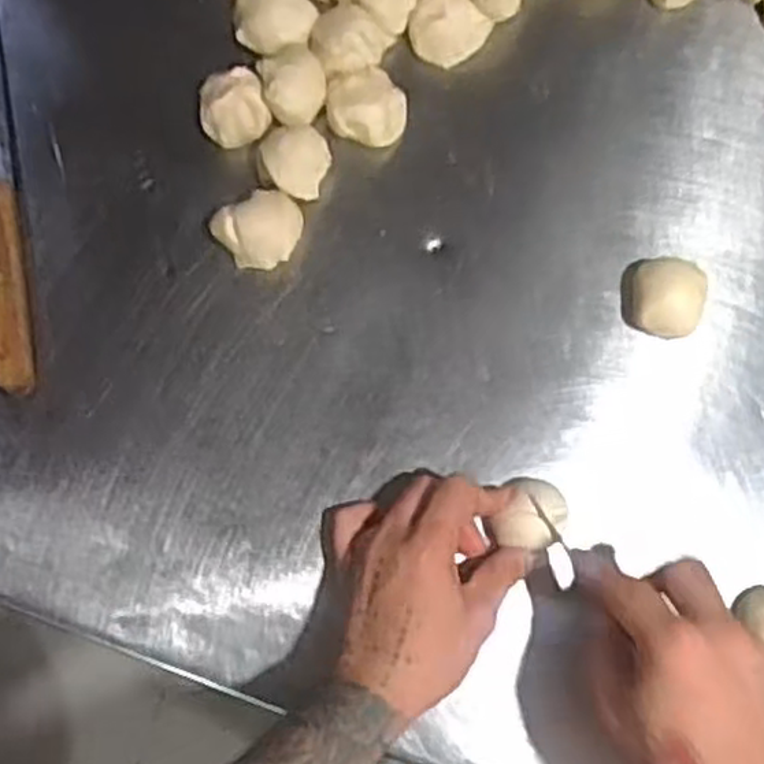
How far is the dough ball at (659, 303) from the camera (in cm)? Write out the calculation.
Opposite edges: (621, 298), (708, 298)
Physical size ≈ 5.3 cm
Apparent size = 708 - 621 = 87 px
Focal length ≈ 940 px
Distance from the camera = focal length × physical size / apparent size = 940 × 5.3 / 87 = 57.3 cm
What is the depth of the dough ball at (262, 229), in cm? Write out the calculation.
Opposite edges: (208, 227), (304, 227)
Physical size ≈ 5.8 cm
Apparent size = 304 - 208 = 96 px
Distance from the camera = focal length × physical size / apparent size = 940 × 5.8 / 96 = 56.8 cm
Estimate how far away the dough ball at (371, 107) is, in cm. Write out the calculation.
Opposite edges: (325, 107), (407, 107)
Physical size ≈ 5.0 cm
Apparent size = 407 - 325 = 82 px
Distance from the camera = focal length × physical size / apparent size = 940 × 5.0 / 82 = 57.3 cm
